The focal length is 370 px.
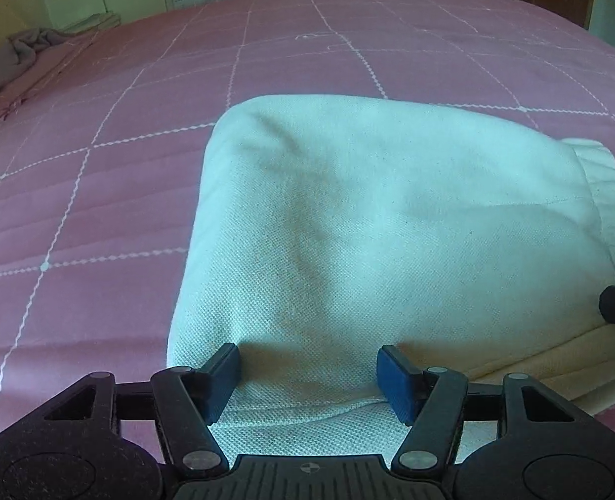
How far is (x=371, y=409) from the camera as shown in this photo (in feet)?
0.46

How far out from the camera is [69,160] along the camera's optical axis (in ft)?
1.15

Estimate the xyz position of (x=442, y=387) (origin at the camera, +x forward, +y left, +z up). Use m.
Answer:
(0.090, -0.036, -0.036)

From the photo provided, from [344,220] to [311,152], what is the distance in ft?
0.19

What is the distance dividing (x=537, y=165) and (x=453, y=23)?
0.58 meters

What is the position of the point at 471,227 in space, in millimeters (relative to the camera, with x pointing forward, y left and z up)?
(193, -91, 13)

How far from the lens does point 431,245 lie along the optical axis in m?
0.19

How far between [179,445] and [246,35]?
69.4 centimetres

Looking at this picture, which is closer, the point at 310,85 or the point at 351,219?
the point at 351,219

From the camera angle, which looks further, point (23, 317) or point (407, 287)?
point (23, 317)

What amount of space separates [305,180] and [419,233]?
72 millimetres

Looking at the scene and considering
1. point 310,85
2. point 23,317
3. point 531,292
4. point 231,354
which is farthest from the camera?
point 310,85

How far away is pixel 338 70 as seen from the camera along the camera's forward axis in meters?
0.41

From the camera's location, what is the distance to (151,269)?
0.811 ft

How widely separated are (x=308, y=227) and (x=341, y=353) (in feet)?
0.23

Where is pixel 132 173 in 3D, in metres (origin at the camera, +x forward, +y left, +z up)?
(0.319, 0.164, 0.073)

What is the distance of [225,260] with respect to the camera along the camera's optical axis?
0.605ft

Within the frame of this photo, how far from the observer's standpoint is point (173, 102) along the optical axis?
39.7cm

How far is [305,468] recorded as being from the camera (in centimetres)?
6.0

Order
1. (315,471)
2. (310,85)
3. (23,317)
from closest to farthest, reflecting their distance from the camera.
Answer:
(315,471), (23,317), (310,85)

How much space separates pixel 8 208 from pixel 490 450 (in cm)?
46.3

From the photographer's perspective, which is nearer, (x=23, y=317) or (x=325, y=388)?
(x=325, y=388)

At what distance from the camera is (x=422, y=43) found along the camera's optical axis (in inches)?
19.19
